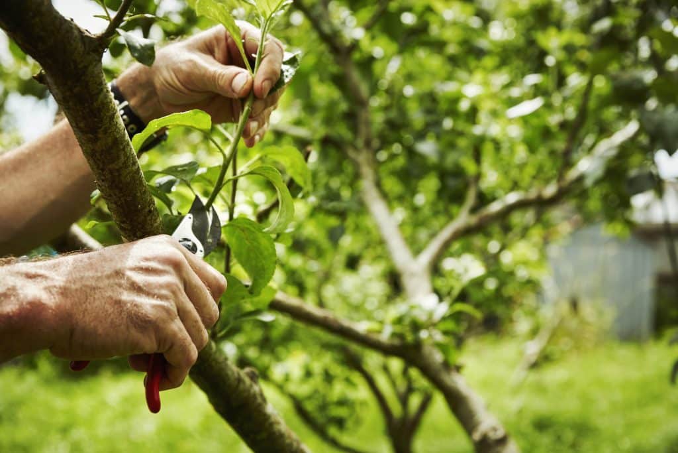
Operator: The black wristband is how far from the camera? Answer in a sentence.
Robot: It's about 65.2 cm away.
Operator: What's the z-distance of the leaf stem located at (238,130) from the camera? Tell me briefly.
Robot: 50.8 cm or so.
